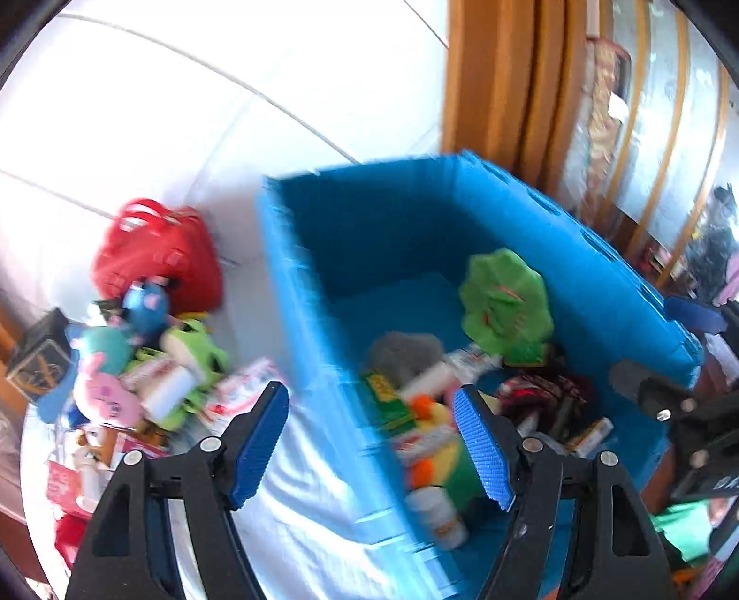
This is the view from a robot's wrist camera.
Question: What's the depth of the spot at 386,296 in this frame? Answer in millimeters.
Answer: Maybe 647 millimeters.

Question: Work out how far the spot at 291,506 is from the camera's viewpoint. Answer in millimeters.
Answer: 342 millimeters.

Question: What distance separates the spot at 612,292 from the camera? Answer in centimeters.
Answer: I'd estimate 29.2 centimeters.

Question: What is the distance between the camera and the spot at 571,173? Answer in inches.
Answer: That's 29.9 inches.

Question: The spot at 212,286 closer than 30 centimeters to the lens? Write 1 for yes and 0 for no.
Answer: 0

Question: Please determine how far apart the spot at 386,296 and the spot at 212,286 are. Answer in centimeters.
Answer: My estimate is 39.2 centimeters.

